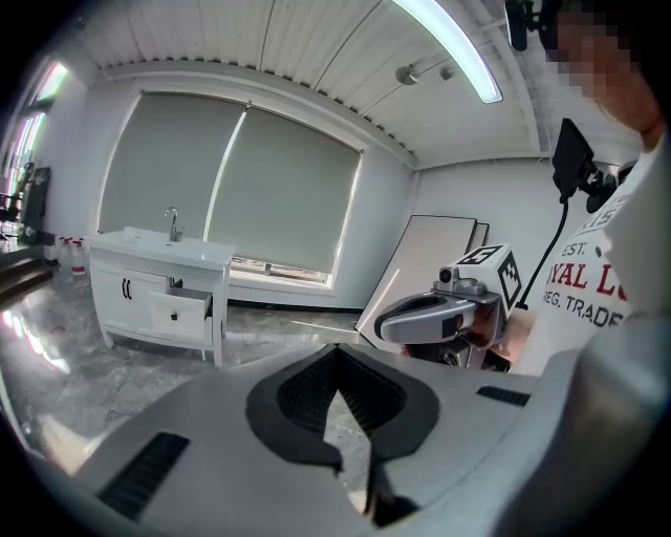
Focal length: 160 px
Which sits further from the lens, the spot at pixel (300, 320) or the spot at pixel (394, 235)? the spot at pixel (394, 235)
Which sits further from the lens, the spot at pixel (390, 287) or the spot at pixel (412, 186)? the spot at pixel (412, 186)
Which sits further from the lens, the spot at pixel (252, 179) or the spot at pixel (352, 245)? the spot at pixel (352, 245)
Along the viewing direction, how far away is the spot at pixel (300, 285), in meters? 2.21 meters
